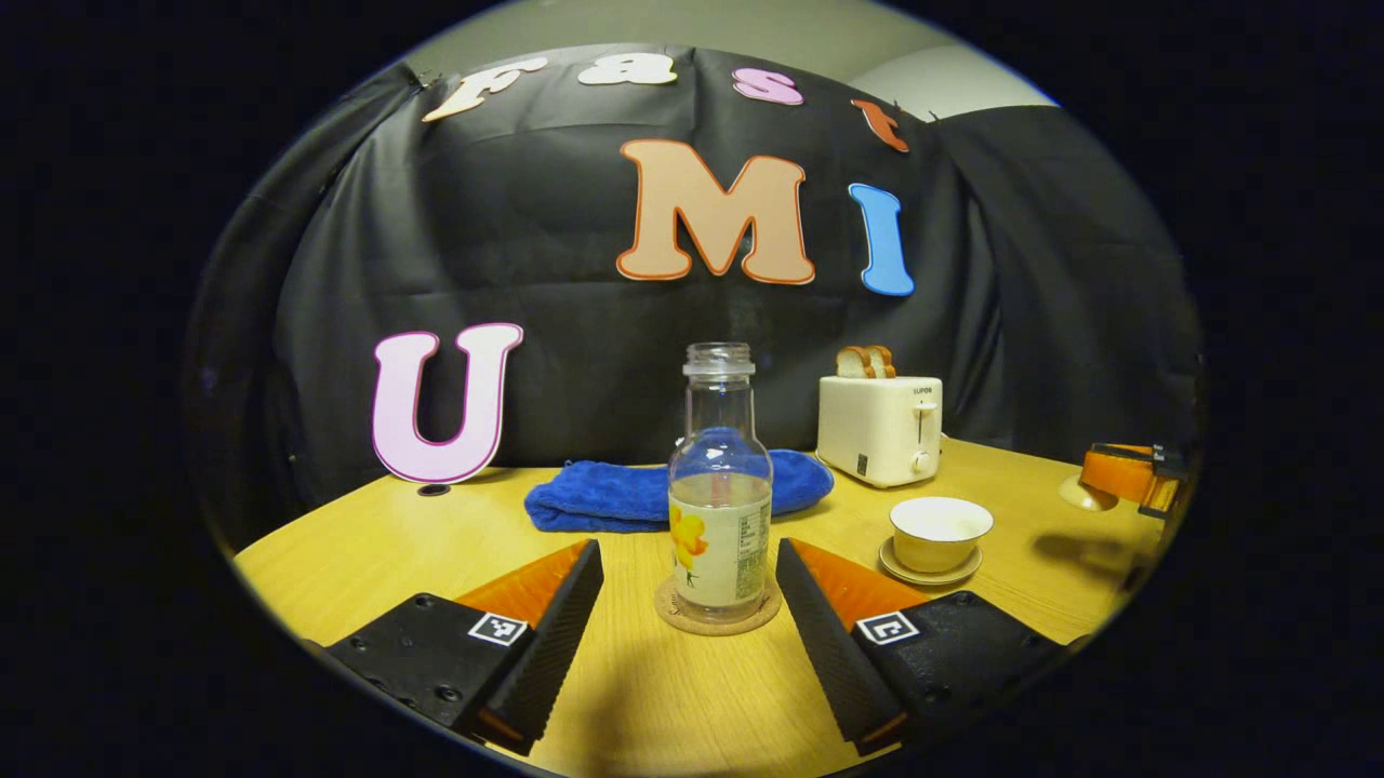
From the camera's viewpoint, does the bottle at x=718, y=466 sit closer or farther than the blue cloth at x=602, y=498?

closer

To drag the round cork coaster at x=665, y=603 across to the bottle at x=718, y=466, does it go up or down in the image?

up

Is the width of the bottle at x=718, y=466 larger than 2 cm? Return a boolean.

true

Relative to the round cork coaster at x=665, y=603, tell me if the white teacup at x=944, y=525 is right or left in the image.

right

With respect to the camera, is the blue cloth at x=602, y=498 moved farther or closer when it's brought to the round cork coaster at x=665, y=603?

closer

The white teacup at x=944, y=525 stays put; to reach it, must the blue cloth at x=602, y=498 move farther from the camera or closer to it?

closer

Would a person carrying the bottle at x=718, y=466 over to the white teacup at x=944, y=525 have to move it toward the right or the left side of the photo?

right

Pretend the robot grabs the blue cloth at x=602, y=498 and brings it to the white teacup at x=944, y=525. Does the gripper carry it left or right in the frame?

right

